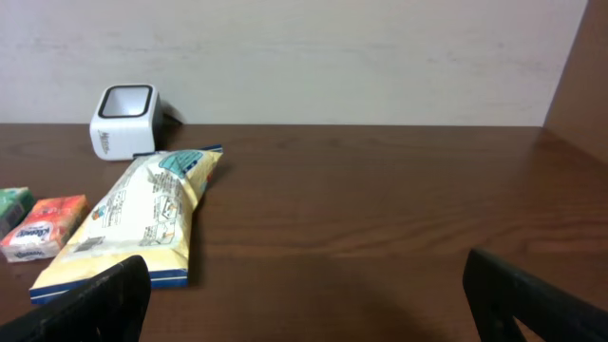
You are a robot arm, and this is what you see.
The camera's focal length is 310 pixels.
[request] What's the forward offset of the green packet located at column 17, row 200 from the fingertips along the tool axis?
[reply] 225 millimeters
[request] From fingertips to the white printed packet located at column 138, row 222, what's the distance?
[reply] 264 millimeters
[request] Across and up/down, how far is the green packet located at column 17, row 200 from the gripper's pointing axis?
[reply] left by 322 millimeters, down by 104 millimeters
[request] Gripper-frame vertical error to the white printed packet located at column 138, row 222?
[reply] down by 102 millimeters
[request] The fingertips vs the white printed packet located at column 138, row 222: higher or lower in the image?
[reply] lower
